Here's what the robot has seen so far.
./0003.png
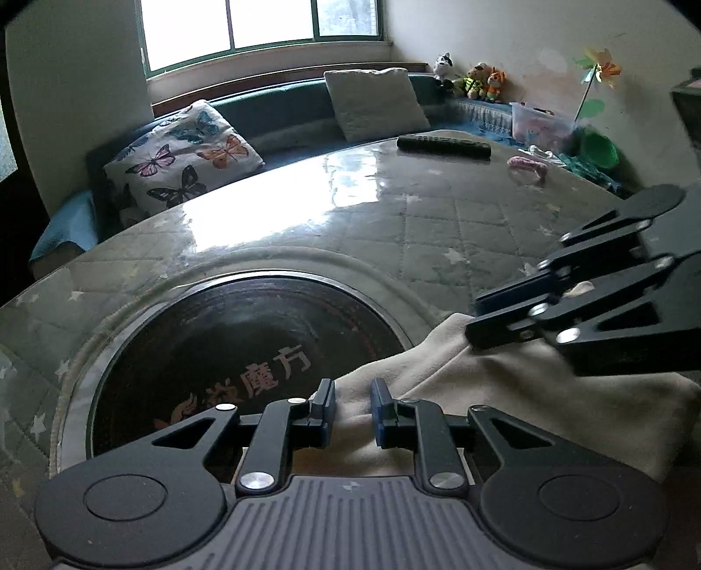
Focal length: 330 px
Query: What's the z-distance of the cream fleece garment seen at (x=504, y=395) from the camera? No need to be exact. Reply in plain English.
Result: I'd say 159 millimetres.
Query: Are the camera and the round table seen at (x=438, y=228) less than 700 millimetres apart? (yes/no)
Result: Yes.
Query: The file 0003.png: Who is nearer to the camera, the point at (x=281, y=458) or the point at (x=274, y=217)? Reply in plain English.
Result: The closer one is the point at (x=281, y=458).
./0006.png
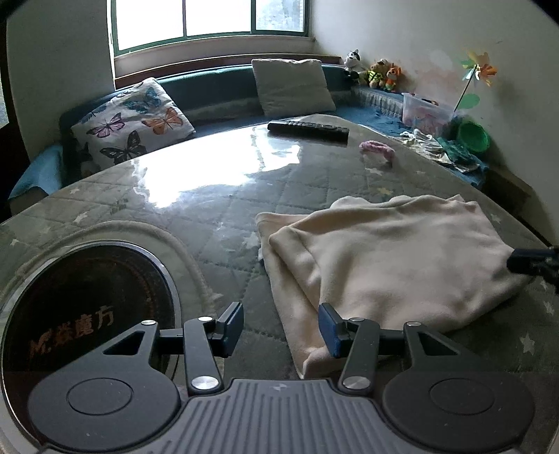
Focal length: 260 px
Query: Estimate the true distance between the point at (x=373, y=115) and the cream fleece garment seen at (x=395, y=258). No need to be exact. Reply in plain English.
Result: 1913 millimetres or so.
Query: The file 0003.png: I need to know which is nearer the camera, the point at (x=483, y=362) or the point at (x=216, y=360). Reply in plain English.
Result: Going with the point at (x=483, y=362).
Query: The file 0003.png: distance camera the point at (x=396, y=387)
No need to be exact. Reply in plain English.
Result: Roughly 172 millimetres.
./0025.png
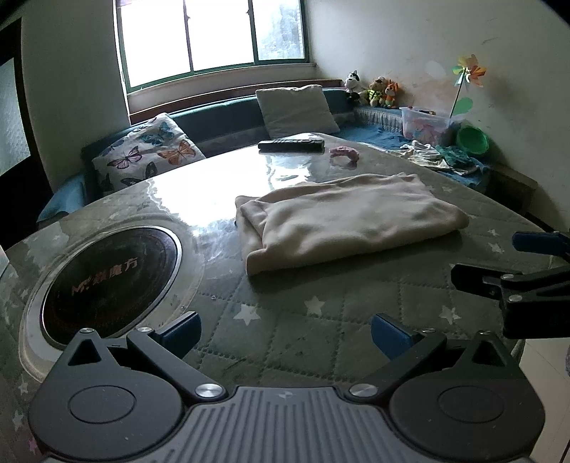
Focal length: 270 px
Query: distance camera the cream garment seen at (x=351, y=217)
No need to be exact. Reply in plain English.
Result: Approximately 302 millimetres.
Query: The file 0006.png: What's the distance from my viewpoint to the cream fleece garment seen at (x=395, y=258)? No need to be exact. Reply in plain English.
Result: It's about 213 millimetres away.
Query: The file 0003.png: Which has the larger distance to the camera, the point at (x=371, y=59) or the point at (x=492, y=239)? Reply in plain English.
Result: The point at (x=371, y=59), I'd say.
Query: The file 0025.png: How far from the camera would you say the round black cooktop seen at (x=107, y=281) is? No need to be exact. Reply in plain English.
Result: It's 286 millimetres away.
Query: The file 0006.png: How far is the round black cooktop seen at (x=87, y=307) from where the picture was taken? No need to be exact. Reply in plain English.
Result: I'd say 194 millimetres.
